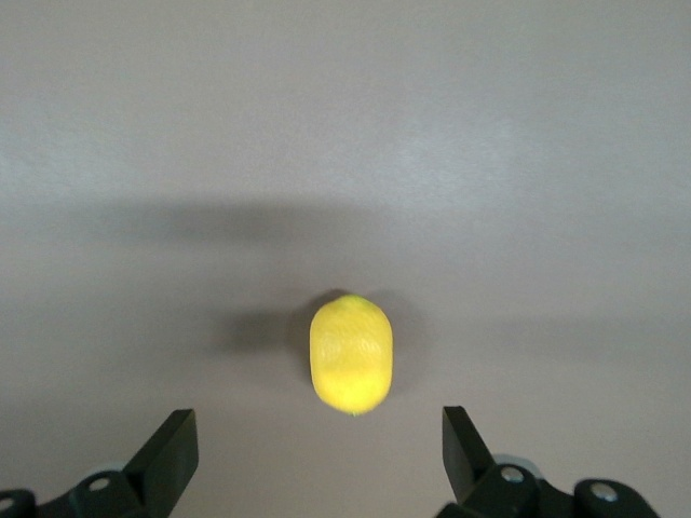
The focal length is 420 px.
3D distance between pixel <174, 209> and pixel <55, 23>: 14.7 centimeters
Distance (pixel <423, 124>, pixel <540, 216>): 10.8 centimeters
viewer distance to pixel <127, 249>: 30.9 centimeters
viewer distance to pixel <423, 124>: 29.3 centimeters
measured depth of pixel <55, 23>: 28.4 centimeters
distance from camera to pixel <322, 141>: 29.5 centimeters
